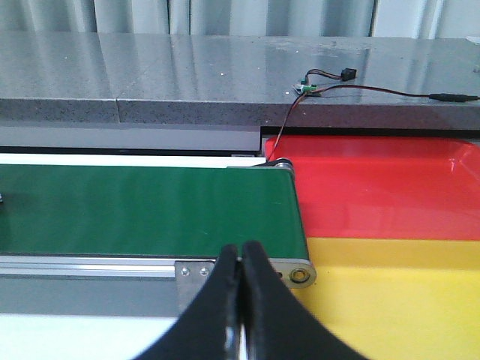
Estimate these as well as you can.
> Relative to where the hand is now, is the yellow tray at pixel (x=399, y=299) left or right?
Right, as far as I can tell.
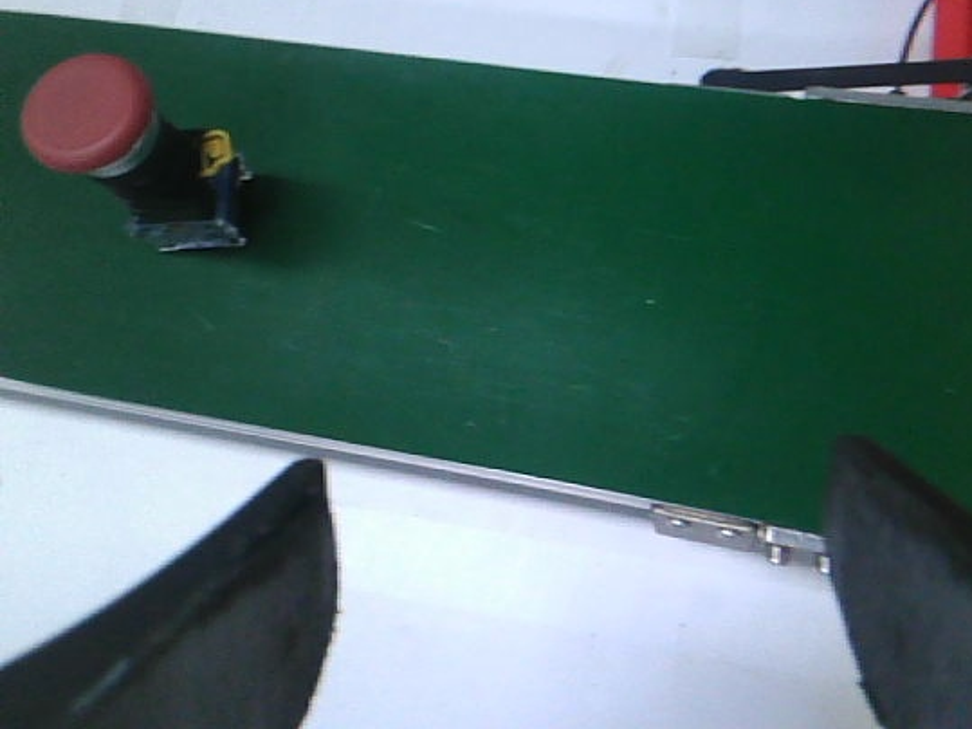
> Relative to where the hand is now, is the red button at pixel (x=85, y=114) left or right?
Left, as far as I can tell.
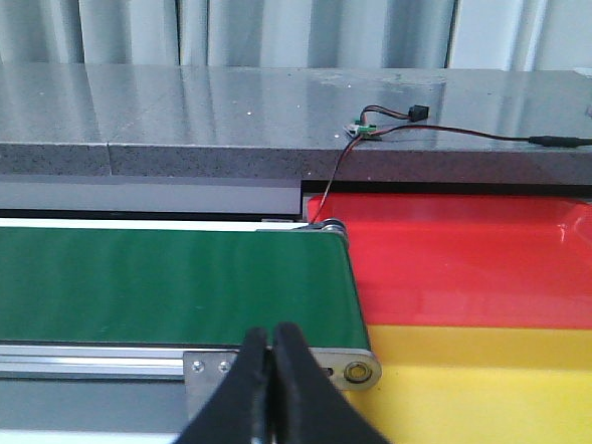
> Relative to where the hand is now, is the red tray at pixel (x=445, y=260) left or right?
Right, as far as I can tell.
